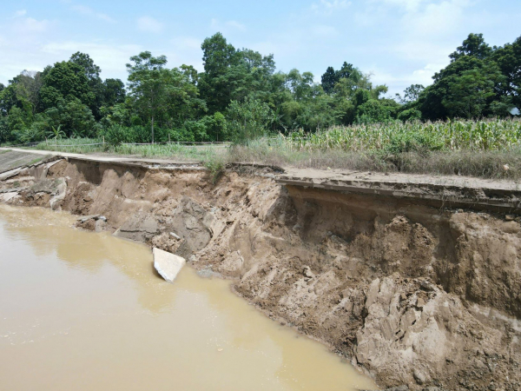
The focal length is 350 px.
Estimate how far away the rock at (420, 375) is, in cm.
390.3
